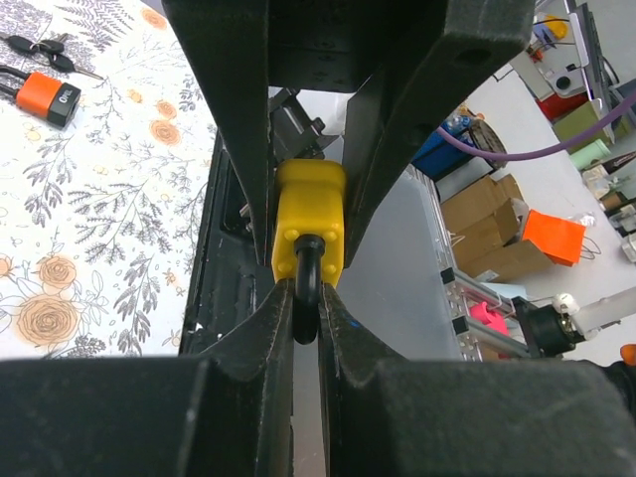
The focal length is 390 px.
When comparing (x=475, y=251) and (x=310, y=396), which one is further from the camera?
(x=475, y=251)

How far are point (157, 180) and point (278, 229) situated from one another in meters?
0.340

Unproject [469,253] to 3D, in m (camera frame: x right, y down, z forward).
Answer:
(0.869, 0.064, 2.119)

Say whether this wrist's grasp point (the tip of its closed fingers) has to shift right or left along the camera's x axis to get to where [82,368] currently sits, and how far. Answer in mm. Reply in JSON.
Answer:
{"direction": "left", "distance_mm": 18}

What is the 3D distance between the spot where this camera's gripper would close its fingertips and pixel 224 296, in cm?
28.7

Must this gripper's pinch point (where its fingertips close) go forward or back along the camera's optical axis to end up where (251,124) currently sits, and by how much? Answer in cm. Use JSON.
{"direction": "back", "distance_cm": 3.4}

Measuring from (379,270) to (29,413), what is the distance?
2.074 feet

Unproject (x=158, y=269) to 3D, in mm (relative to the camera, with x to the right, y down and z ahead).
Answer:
(-148, 27, 380)

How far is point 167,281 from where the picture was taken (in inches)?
15.00

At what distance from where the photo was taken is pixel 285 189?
0.144 meters

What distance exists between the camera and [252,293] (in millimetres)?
446

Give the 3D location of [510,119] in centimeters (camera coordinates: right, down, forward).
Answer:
(131.0, -80.1, 253.0)

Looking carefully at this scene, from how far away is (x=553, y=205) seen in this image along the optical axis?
2.183 metres

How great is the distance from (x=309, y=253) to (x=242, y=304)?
312 mm

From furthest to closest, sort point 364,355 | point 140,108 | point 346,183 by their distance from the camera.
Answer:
point 140,108 → point 346,183 → point 364,355

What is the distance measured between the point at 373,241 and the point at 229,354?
614 millimetres

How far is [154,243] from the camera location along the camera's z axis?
391 mm

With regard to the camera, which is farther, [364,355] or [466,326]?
[466,326]

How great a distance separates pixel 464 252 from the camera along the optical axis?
2.145 m

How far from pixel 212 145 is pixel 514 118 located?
8.411 feet

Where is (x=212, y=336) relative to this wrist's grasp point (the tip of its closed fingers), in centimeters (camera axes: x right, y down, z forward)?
(-9.6, 7.6, 23.8)

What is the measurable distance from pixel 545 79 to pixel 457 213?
1.692 meters

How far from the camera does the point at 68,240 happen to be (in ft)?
1.104

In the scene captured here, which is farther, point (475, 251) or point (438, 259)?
point (475, 251)

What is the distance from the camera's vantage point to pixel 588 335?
852mm

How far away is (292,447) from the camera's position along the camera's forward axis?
383 mm

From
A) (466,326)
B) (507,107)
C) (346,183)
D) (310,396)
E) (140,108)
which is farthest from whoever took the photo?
(507,107)
